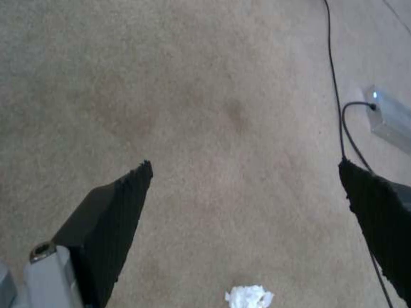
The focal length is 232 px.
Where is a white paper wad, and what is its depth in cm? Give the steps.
Position in the image: (249, 302)
Edges: (227, 302), (271, 302)
Size in pixels = 271 - 227 = 44 px
Physical size ≈ 7.2 cm
Depth = focal length * physical size / size in pixels = 232 * 7.2 / 44 = 38.0 cm
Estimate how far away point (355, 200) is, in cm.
11.3
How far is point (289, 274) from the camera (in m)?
0.47
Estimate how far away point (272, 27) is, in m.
0.70
